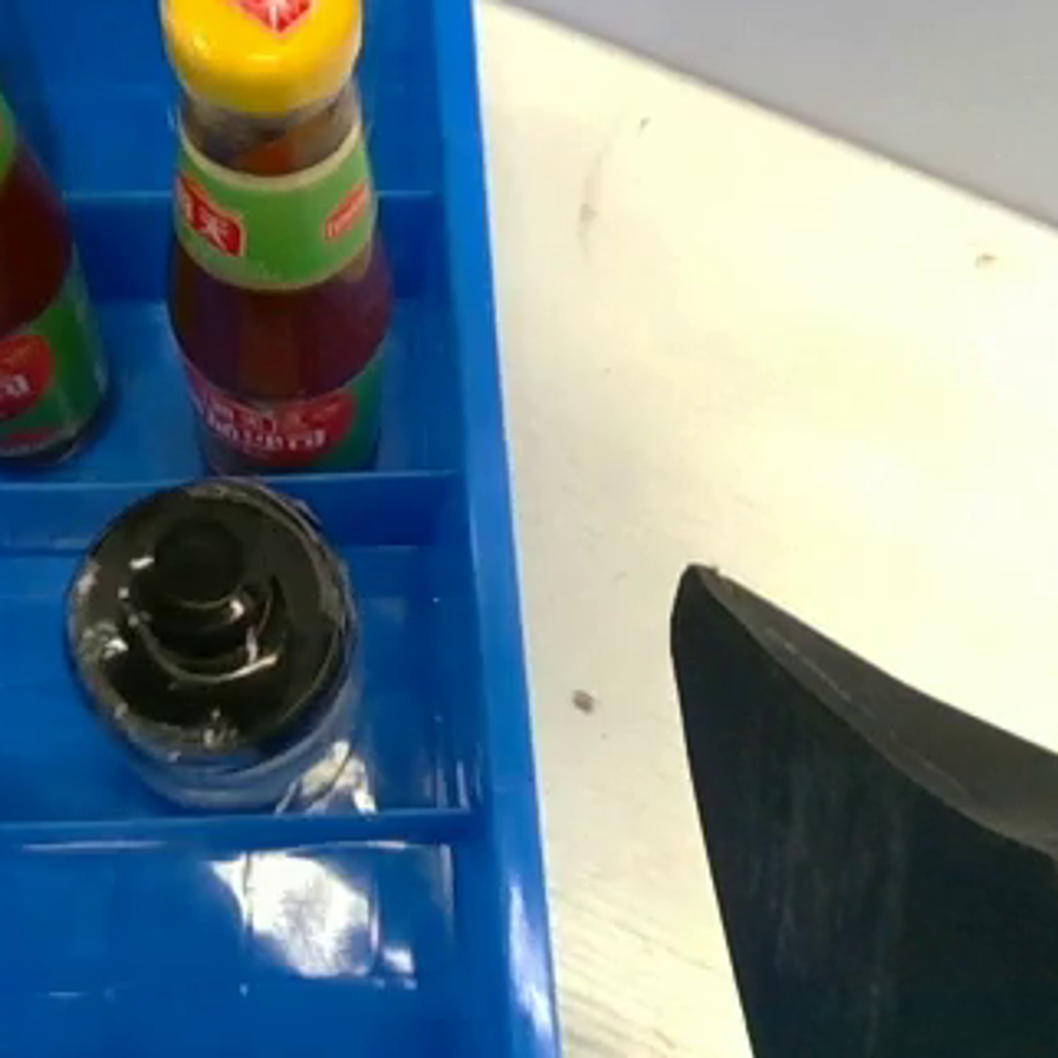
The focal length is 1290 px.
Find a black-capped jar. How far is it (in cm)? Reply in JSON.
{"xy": [208, 639], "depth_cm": 23.8}
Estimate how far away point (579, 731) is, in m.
0.364
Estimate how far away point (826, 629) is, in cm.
37.8
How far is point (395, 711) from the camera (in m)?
0.357
